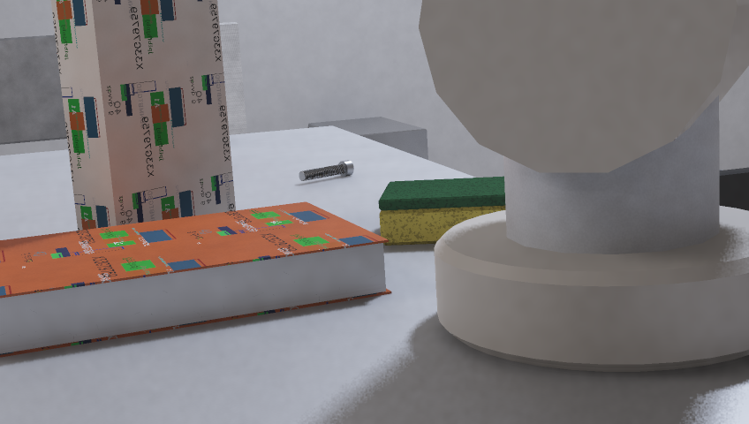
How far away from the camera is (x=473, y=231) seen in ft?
1.394

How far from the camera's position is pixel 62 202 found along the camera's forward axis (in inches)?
31.04

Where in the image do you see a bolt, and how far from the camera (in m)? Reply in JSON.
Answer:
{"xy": [329, 171], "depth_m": 0.816}

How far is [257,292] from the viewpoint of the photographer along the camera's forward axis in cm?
45.1

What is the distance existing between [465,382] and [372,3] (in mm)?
4122

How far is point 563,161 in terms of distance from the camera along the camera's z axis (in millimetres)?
355

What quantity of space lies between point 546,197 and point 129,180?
0.858ft

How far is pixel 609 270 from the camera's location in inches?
13.78

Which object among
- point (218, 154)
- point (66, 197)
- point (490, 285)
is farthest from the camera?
point (66, 197)

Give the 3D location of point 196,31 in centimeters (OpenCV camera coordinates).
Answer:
(-10.0, -10.1, 58.8)

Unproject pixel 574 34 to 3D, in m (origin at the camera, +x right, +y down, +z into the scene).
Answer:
(0.066, -0.058, 0.345)

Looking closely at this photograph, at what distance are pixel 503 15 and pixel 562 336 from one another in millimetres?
111

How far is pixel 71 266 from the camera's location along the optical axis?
17.91 inches

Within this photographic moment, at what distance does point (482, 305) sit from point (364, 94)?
13.405ft

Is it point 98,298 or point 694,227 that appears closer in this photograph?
point 694,227

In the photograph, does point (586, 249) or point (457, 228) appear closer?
point (586, 249)

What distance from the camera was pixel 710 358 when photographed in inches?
13.82

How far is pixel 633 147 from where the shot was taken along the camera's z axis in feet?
1.129
